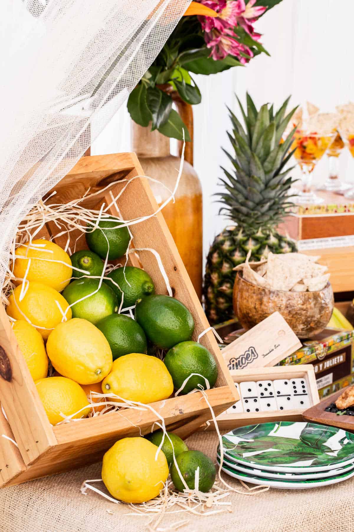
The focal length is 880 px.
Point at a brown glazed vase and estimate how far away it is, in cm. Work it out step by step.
Position in the image: (184, 195)
Endpoints: (149, 128), (200, 297)
Span in the image = sqrt((200 - 149)^2 + (297 - 128)^2) = 177 px
True span ≈ 26.1 cm
Depth = focal length * true span / span in the image = 880 * 26.1 / 177 = 129.8 cm
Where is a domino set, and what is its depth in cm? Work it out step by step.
Position in the image: (270, 395)
Endpoints: (210, 424), (315, 380)
Span in the image = sqrt((315 - 210)^2 + (424 - 380)^2) = 114 px
True span ≈ 13.8 cm
Depth = focal length * true span / span in the image = 880 * 13.8 / 114 = 106.5 cm
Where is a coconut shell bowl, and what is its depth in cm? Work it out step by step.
Position in the image: (285, 303)
Endpoints: (233, 299), (330, 314)
Span in the image = sqrt((330 - 233)^2 + (314 - 299)^2) = 98 px
True span ≈ 13.4 cm
Depth = focal length * true span / span in the image = 880 * 13.4 / 98 = 120.3 cm
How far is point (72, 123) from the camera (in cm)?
89.0
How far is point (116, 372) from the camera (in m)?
0.884
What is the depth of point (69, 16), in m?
0.861
